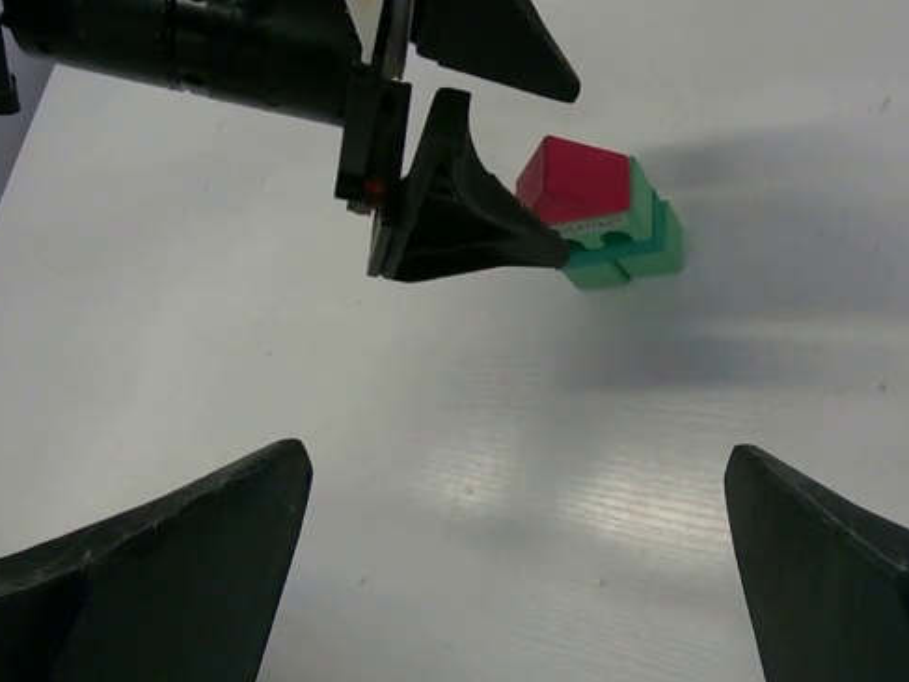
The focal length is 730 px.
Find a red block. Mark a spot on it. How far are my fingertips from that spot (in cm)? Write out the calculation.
Where the fingertips would meet: at (513, 459), depth ≈ 14.9 cm
Red block: at (572, 183), depth ≈ 32.6 cm
Forward = object depth − fingertip depth = 32.6 − 14.9 = 17.7 cm
Right of the fingertips ≈ 2.0 cm
Down from the fingertips ≈ -10.0 cm
Distance = √(forward² + right² + down²) = √(17.7² + 2.0² + (-10.0)²) = 20.4 cm
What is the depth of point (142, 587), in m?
0.089
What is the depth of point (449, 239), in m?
0.286
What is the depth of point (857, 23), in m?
0.392
